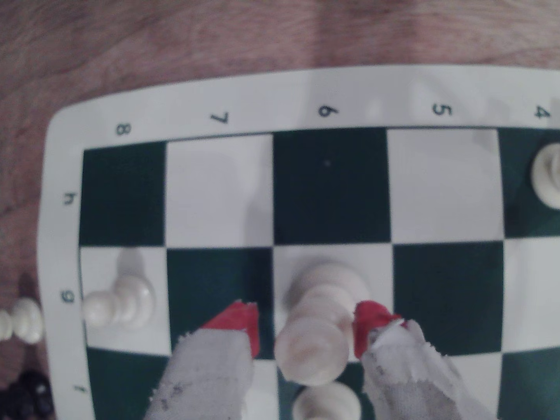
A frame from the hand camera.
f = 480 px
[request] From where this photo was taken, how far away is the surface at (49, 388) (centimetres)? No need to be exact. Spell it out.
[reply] seventeen centimetres
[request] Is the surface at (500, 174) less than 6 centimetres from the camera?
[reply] no
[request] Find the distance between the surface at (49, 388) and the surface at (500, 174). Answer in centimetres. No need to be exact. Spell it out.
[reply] nineteen centimetres
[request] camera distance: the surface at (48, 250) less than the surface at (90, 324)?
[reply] no
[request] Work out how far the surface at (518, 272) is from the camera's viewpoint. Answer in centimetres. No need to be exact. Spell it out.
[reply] fourteen centimetres
